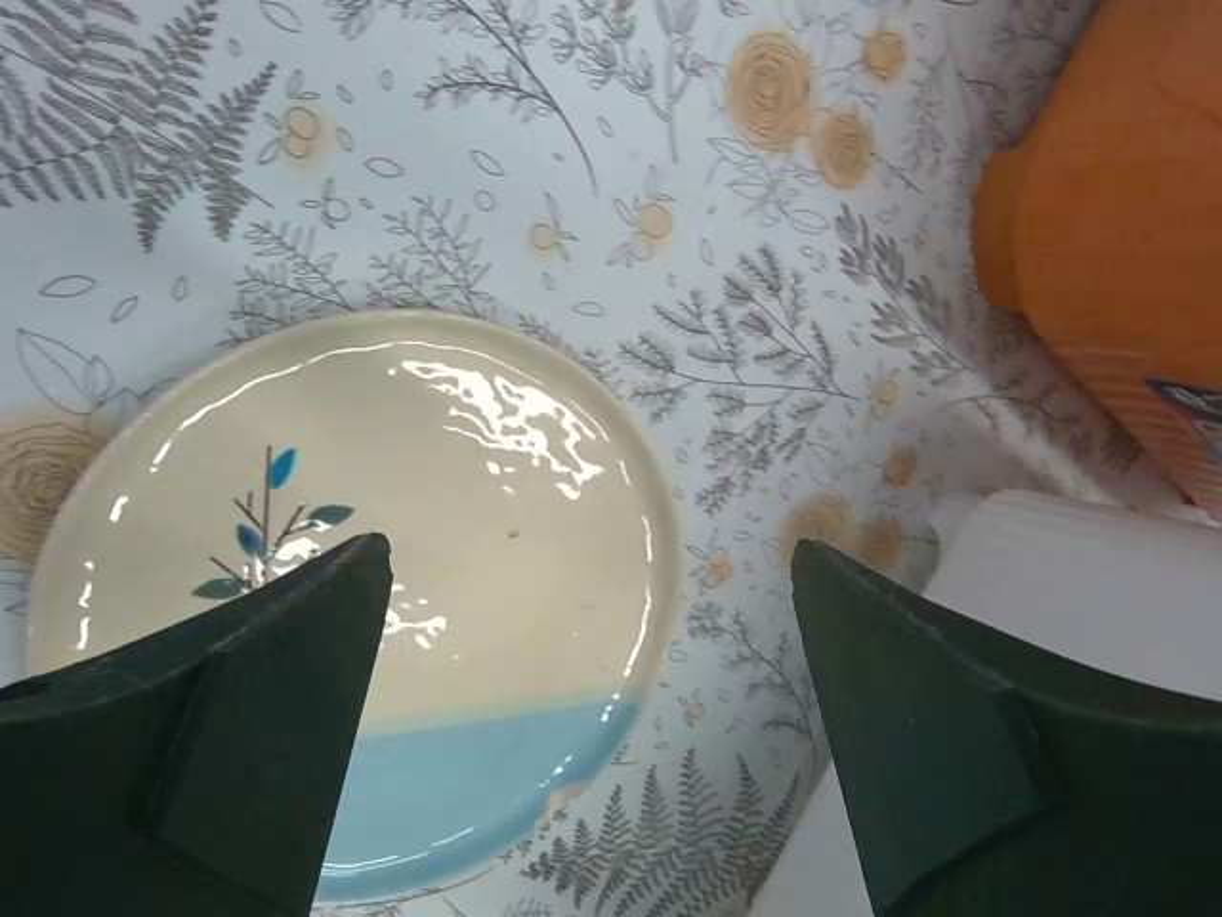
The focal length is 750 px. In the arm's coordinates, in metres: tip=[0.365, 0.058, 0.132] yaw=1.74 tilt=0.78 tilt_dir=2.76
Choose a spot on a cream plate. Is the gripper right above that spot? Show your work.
Cream plate: pixel (447, 434)
Where the gripper would land: (436, 447)
Offset right in the picture ≈ 0.004 m
Offset up in the picture ≈ 0.004 m
Picture right, in the arm's axes = (cos(yaw), sin(yaw)) = (cos(1.74), sin(1.74)) = (-0.168, 0.986)
Picture up, in the arm's axes = (-sin(yaw), cos(yaw)) = (-0.986, -0.168)
Move = offset right × picture right + offset up × picture up = 0.004 × (-0.168, 0.986) + 0.004 × (-0.986, -0.168) = (-0.005, 0.003) m
New position = tip + move = (0.365, 0.058) + (-0.005, 0.003) = (0.360, 0.061) m
Distance to move = √((-0.005)² + 0.003²) = 0.006 m
Lined up (within 0.02 m)? 0.006 < 0.02, so yes
